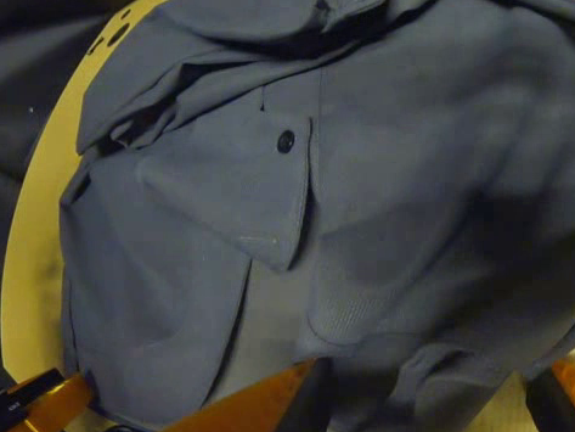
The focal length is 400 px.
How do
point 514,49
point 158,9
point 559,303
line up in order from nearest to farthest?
point 559,303
point 514,49
point 158,9

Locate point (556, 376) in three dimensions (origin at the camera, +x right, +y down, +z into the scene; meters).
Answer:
(0.086, 0.066, 0.100)

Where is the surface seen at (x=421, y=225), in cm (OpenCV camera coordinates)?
(5.5, 0.5, 15.4)

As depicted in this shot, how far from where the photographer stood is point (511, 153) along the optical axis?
0.14 m

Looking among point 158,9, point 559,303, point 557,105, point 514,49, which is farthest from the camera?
point 158,9

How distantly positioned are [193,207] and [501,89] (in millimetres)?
179

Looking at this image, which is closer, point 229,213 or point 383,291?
point 383,291

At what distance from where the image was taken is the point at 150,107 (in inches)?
11.31

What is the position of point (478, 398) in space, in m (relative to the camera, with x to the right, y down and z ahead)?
(0.067, 0.082, 0.122)

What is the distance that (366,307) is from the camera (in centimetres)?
15.4

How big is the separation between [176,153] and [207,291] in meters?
0.12

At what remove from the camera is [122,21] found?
2.009 ft

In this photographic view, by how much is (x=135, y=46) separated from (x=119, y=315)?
22.8 cm

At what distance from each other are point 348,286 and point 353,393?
52 mm

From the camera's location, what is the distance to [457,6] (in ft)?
0.65

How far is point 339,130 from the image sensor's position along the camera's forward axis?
0.20 m

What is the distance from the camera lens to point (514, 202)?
0.451 feet

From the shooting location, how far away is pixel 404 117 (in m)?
0.19

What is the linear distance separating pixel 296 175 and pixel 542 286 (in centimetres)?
13.1

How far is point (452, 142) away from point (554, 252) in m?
0.07

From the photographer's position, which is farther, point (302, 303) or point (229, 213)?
point (229, 213)

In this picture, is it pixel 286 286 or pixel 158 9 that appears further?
pixel 158 9

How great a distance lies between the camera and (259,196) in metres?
0.20
